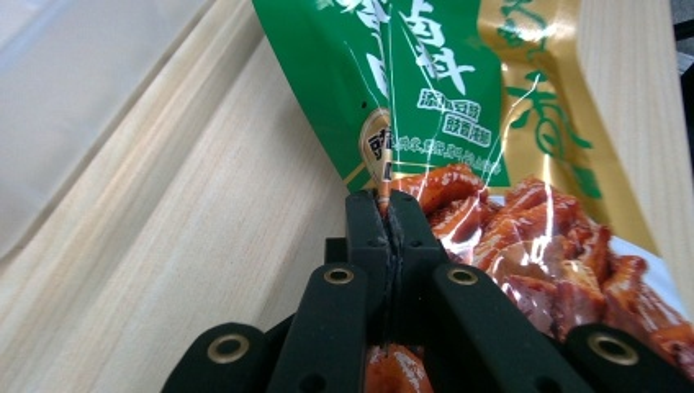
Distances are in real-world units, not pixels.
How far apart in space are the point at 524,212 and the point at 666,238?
0.069 metres

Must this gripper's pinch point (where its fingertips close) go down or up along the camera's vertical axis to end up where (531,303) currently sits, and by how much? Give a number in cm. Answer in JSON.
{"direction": "down", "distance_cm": 2.2}

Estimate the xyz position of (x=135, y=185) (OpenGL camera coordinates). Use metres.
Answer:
(-0.076, 0.004, -0.127)

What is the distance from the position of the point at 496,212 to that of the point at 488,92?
0.043 m

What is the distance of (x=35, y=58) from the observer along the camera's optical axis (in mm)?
88

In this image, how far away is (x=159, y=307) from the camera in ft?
0.366

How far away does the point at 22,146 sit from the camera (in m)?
0.096

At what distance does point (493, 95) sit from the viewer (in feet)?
0.418

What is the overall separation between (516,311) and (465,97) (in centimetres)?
8.1

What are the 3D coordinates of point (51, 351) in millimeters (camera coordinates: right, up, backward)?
(-87, -45, -104)

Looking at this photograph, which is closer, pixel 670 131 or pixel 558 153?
pixel 558 153

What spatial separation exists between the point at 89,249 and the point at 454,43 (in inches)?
5.77

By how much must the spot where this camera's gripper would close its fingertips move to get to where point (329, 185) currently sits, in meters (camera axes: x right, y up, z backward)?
(-0.016, 0.012, -0.021)

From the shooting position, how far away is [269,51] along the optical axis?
0.158 m

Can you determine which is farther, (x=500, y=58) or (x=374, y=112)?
(x=500, y=58)

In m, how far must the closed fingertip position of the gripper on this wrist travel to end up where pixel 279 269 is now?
0.037

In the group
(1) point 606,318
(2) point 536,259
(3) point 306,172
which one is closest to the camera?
(1) point 606,318

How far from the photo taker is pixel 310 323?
0.189 feet

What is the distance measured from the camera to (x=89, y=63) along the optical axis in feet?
0.349

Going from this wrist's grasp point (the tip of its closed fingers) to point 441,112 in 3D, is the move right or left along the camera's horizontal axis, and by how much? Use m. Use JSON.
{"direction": "right", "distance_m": 0.021}

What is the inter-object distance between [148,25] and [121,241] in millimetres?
77

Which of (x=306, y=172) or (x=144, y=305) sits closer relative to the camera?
(x=144, y=305)

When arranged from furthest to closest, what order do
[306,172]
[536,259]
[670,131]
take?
1. [670,131]
2. [306,172]
3. [536,259]

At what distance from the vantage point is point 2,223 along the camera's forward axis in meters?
0.100

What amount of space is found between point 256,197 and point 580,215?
11.6 centimetres

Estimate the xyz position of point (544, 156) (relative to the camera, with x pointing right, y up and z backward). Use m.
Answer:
(0.074, 0.015, -0.133)

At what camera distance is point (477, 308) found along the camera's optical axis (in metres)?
0.062
